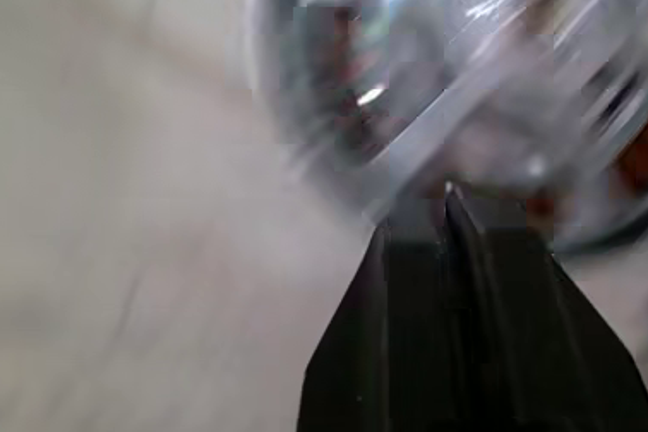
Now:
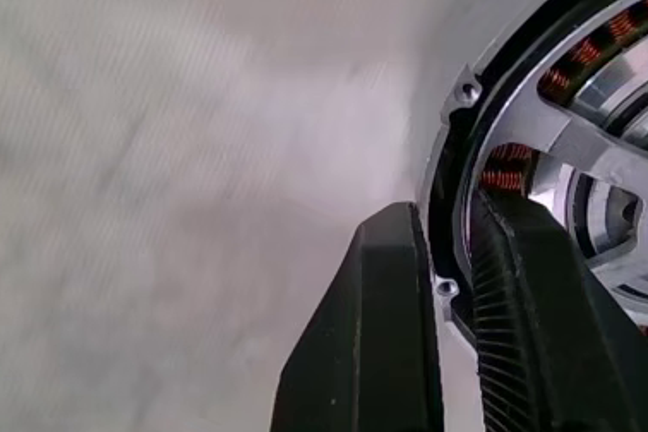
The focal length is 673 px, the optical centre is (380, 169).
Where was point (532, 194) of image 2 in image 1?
hidden
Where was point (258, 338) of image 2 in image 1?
out of view
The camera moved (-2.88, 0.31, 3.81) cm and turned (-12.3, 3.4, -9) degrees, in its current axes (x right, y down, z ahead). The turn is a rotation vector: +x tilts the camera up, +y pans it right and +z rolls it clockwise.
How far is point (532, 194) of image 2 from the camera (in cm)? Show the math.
Match in image 1: hidden, so can't triangulate
Depth ≈ 11.9 cm
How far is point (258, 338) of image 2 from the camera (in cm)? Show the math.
Match in image 1: out of view, so can't triangulate
Depth ≈ 14.9 cm
